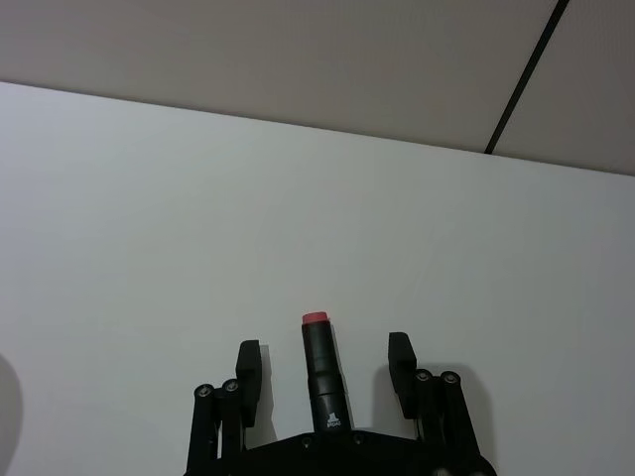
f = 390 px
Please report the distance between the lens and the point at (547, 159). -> 25cm
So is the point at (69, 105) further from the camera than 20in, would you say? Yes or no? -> no
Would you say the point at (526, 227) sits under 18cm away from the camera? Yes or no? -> no
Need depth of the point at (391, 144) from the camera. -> 26cm
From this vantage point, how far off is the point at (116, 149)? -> 25cm
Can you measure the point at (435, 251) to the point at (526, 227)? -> 6cm
